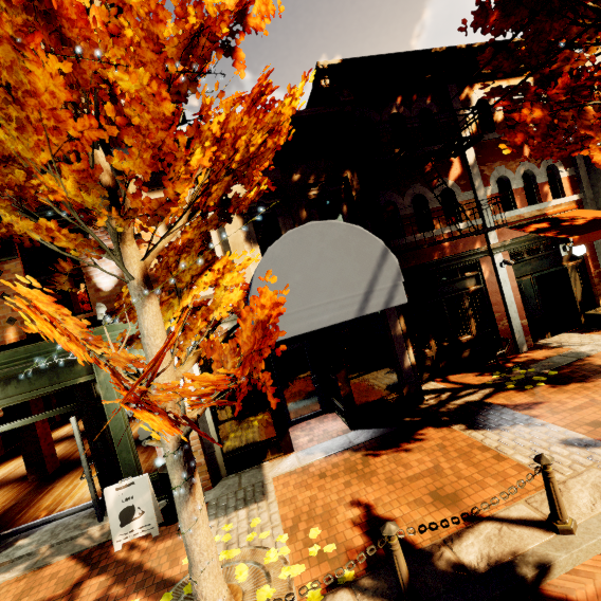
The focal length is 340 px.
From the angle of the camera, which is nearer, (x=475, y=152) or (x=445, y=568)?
(x=445, y=568)

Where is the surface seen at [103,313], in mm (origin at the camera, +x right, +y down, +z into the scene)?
(-3835, 249, 6718)

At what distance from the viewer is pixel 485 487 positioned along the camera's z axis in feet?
16.3

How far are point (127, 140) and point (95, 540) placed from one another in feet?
23.8

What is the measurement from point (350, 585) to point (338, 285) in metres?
3.51

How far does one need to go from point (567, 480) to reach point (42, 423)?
13.9 metres

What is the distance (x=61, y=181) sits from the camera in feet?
10.4

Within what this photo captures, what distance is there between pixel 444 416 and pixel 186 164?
7.10 metres

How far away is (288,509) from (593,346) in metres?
9.02

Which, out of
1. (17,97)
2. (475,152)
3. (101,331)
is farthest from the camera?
(475,152)

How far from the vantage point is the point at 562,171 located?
10.8 meters

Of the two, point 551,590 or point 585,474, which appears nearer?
point 551,590

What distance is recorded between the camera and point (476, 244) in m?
10.2

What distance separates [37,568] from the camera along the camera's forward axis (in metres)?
6.20

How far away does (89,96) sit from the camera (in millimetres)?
3142

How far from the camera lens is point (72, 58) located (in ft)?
9.69

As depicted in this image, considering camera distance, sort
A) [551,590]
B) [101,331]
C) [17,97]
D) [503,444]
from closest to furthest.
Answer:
[17,97] < [551,590] < [503,444] < [101,331]

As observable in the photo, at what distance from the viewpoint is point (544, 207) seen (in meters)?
10.7

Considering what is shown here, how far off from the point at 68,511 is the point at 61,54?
29.3 ft

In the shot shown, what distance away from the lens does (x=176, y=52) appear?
3.58m

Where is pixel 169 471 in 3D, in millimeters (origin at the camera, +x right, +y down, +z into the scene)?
(-1521, 1995, 4048)

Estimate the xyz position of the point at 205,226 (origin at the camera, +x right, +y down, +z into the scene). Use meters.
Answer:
(-1.30, -1.02, 4.69)

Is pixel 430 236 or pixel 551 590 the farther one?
pixel 430 236
